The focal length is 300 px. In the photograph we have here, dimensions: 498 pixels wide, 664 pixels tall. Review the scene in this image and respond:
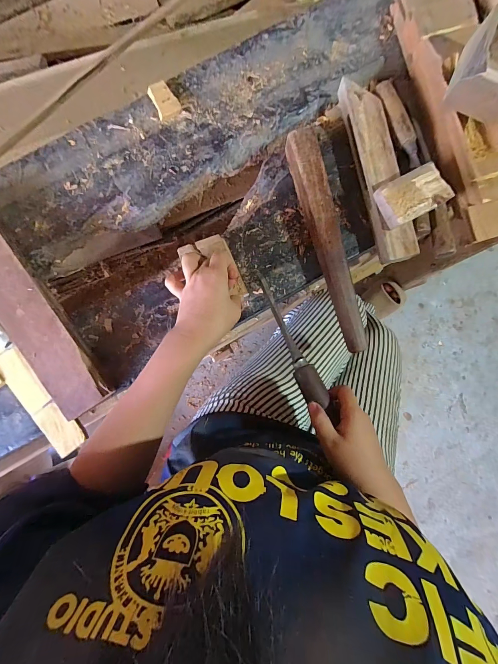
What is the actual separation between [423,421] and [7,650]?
51.99 inches

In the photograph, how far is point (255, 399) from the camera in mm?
480

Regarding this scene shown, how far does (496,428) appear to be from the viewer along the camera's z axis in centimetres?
117.4

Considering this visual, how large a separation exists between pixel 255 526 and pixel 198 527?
0.125ft

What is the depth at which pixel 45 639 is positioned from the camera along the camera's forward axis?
0.155 metres

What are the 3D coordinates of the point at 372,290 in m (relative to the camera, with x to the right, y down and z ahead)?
(0.435, -0.147, 1.054)

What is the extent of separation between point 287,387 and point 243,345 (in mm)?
655

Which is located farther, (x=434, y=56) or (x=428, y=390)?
(x=428, y=390)

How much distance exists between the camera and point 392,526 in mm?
239

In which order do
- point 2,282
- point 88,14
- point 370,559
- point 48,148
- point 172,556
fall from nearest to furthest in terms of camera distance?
point 172,556
point 370,559
point 2,282
point 48,148
point 88,14

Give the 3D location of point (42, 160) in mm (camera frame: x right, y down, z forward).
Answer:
(-323, -268, 470)

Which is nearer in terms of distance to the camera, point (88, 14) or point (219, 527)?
point (219, 527)

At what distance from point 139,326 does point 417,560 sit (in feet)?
1.381

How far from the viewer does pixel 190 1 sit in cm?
89.0

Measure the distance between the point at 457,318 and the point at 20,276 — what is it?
1373mm

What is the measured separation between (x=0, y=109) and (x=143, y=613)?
0.972 m

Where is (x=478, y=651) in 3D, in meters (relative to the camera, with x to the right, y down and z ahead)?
(0.140, 0.194, 0.182)

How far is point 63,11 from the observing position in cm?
88.0

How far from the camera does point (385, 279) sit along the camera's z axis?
1015mm

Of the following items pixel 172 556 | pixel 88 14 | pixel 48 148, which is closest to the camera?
pixel 172 556

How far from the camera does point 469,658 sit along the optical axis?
0.177 metres

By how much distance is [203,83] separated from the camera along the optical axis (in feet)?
1.574

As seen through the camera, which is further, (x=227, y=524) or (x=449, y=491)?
(x=449, y=491)
